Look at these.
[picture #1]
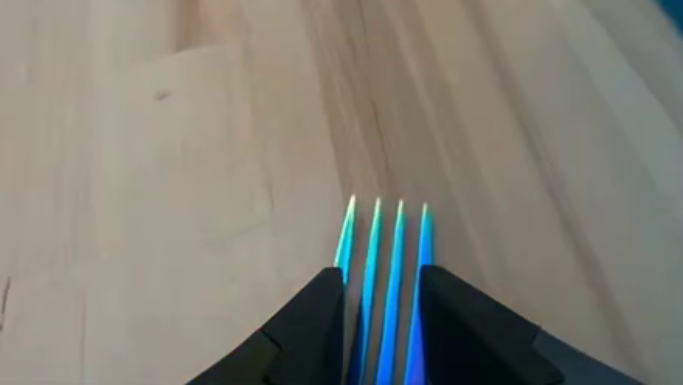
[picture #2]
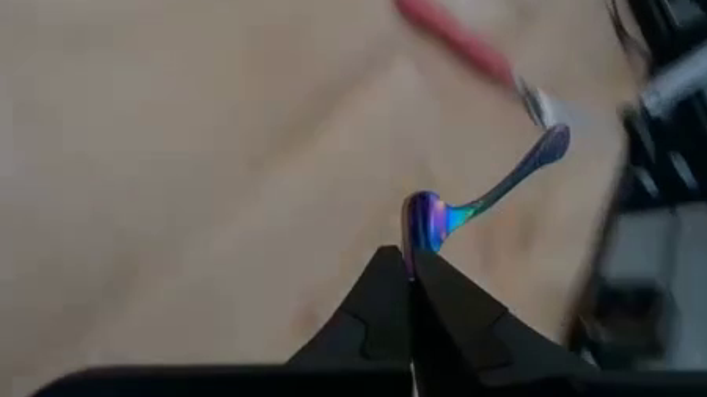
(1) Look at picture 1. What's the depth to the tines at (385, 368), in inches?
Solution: 4.2
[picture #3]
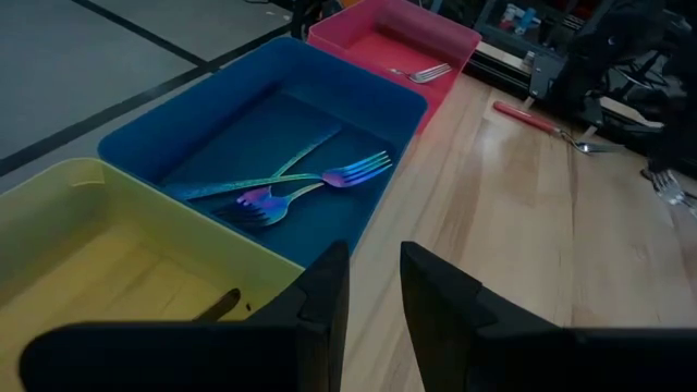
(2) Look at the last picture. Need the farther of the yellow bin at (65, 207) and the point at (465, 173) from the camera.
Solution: point at (465, 173)
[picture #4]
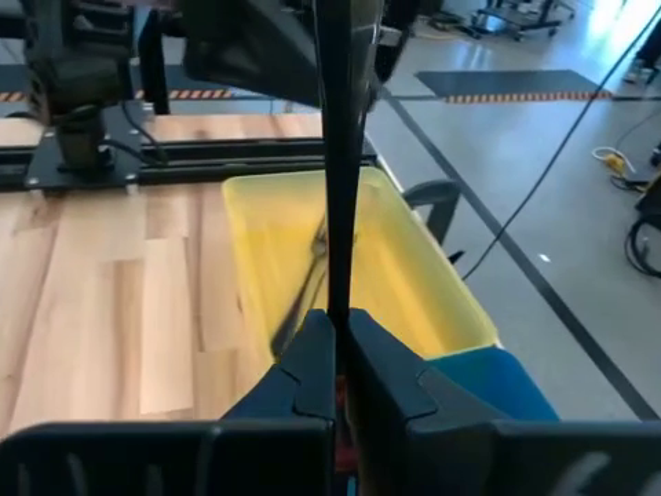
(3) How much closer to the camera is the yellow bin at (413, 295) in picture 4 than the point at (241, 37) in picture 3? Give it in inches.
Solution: 67.1
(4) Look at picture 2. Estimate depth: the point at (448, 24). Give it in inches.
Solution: 12.0
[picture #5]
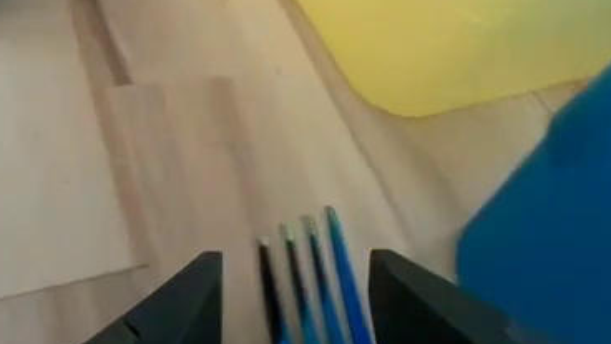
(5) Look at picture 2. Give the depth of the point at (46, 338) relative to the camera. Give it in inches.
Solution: 5.6
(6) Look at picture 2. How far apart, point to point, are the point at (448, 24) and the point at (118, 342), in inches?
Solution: 9.8
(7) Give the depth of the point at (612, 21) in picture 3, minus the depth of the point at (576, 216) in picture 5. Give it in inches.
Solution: 14.5
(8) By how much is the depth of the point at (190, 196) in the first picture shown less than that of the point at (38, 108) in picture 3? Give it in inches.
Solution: 50.0
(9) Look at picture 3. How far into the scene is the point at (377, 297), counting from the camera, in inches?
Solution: 11.1
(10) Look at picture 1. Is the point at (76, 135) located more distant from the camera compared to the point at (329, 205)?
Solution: Yep.
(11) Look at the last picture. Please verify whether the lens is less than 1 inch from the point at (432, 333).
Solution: Nope.
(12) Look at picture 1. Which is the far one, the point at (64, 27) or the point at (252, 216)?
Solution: point at (64, 27)
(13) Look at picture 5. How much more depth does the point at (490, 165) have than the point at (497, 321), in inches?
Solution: 3.9
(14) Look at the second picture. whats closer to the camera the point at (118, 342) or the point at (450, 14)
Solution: point at (118, 342)
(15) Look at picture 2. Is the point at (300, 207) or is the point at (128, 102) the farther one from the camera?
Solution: point at (300, 207)
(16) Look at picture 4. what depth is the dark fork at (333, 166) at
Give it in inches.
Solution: 3.5
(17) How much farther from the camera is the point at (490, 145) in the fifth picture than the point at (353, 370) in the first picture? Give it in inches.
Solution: 2.9
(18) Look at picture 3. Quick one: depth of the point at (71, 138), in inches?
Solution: 53.0
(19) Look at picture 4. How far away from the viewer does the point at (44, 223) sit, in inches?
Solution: 18.5
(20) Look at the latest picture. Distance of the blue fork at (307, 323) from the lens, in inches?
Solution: 4.9
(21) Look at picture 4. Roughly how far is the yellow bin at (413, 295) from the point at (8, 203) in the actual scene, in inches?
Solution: 18.4
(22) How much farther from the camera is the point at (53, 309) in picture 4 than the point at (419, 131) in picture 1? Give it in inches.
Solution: 10.1
